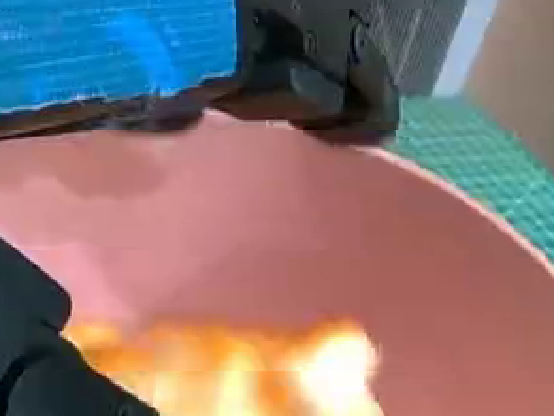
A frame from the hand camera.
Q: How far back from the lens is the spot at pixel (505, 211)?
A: 378 millimeters
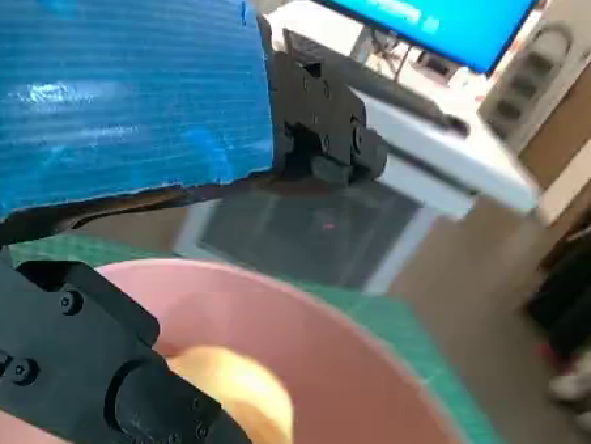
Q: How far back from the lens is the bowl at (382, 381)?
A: 247 millimeters
